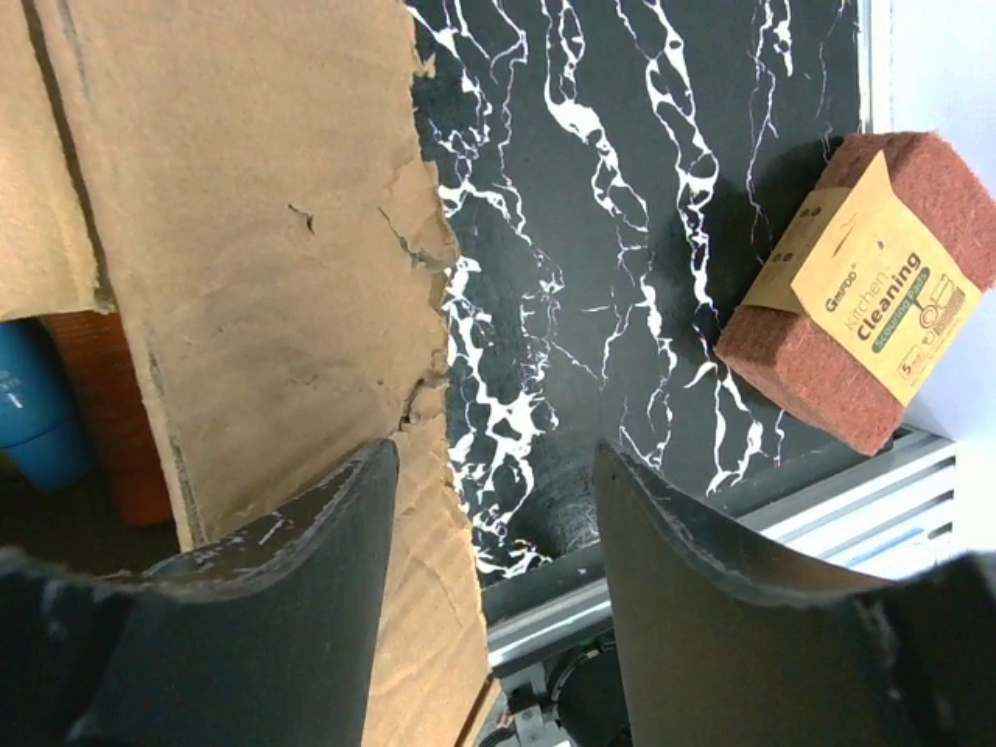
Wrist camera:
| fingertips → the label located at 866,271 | 25.5 cm |
